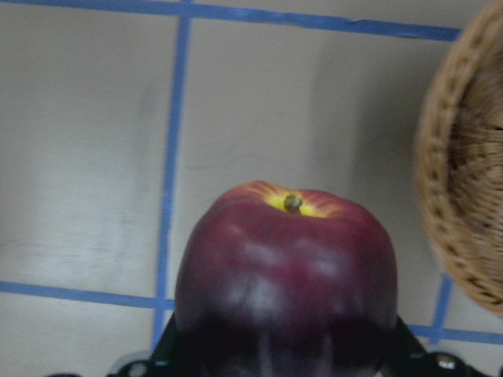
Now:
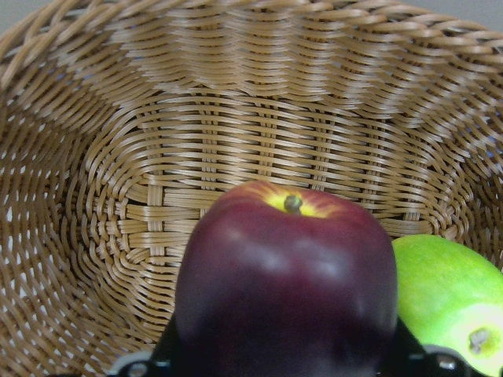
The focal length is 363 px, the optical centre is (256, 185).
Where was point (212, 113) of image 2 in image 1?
out of view
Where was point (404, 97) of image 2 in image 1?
out of view
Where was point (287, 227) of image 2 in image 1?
moved
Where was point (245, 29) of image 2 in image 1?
out of view
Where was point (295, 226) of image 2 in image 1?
moved
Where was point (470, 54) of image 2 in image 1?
out of view
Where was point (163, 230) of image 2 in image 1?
out of view
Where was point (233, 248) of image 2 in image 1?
moved
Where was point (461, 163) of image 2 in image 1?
out of view
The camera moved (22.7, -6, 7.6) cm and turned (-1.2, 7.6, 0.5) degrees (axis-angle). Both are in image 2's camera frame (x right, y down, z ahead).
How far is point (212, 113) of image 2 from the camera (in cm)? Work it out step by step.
Same point in image 1: out of view, so can't triangulate
Depth ~ 21.5 cm
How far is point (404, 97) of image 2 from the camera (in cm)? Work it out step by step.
Same point in image 1: out of view, so can't triangulate
Depth ~ 20.8 cm
